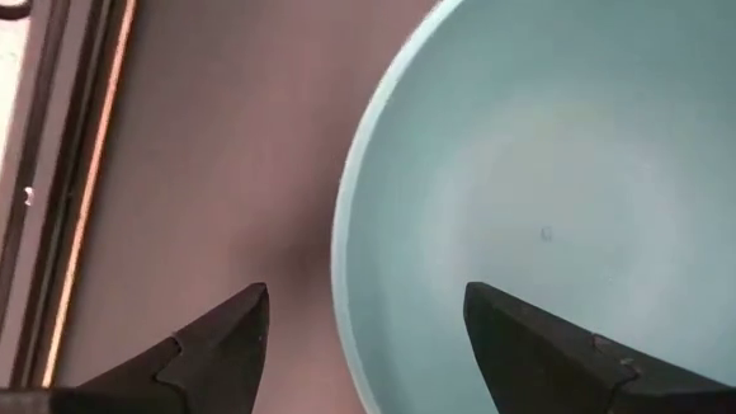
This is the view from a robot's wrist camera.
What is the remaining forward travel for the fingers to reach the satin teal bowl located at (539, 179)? Around 1.8 inches forward.
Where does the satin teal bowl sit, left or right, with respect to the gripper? Looks like right.
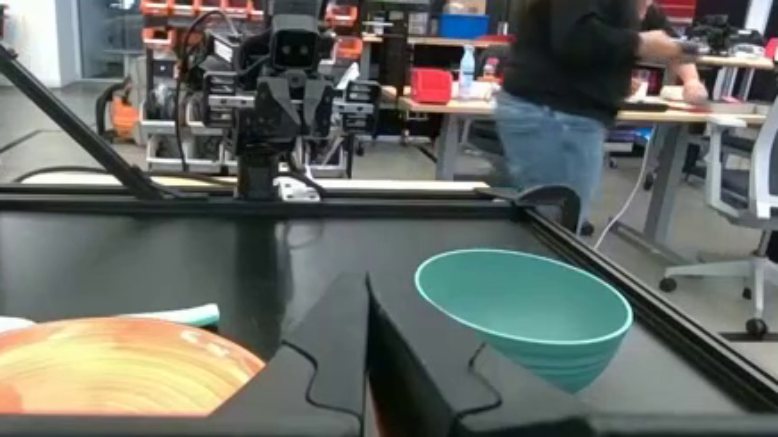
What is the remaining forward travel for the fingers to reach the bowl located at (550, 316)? Around 12.0 inches forward.
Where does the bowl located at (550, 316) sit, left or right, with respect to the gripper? Looks like right.
